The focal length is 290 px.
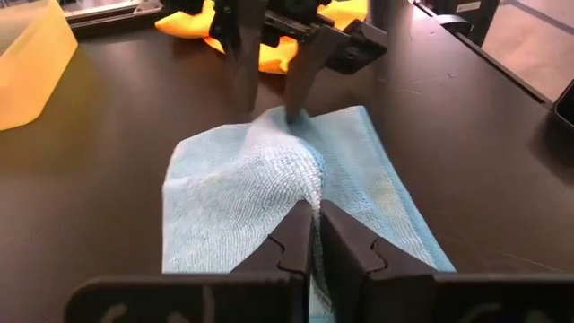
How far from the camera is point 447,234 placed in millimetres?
179

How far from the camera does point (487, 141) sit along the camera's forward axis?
0.738 feet

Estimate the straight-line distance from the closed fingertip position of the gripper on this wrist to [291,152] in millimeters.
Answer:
43

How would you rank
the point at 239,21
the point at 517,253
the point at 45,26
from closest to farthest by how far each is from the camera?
the point at 517,253 < the point at 239,21 < the point at 45,26

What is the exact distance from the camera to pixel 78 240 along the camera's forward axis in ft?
0.696

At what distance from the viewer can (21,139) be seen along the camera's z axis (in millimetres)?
311

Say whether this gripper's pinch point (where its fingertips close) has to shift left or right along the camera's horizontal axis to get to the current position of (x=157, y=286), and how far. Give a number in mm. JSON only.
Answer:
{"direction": "left", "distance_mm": 26}

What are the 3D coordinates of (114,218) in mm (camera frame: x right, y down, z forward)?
(-135, 42, 222)

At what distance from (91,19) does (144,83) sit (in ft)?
0.996

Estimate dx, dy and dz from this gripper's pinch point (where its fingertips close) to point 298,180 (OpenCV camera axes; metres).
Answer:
(-0.006, -0.012, 0.021)

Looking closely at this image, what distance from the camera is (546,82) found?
1.493m

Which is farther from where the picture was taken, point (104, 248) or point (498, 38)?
point (498, 38)

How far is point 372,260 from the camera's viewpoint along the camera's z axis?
63 mm

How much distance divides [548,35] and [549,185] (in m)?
2.293

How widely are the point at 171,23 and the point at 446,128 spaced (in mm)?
368

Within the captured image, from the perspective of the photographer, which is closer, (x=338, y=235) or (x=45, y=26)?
(x=338, y=235)

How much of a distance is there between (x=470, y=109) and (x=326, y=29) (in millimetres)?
145

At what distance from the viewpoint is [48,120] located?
32.9 cm

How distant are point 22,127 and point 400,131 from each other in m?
0.405

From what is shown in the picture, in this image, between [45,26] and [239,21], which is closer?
[239,21]

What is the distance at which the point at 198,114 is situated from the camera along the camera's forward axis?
0.300 metres

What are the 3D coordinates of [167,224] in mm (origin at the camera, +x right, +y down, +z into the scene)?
(-85, 42, 202)

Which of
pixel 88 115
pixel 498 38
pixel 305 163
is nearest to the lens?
pixel 305 163

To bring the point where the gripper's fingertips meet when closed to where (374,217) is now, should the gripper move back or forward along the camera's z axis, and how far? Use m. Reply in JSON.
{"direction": "forward", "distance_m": 0.077}

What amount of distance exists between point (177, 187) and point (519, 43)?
2284 mm

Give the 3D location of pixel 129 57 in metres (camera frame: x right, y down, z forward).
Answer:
(-0.230, -0.153, 0.415)

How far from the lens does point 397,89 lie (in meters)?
0.285
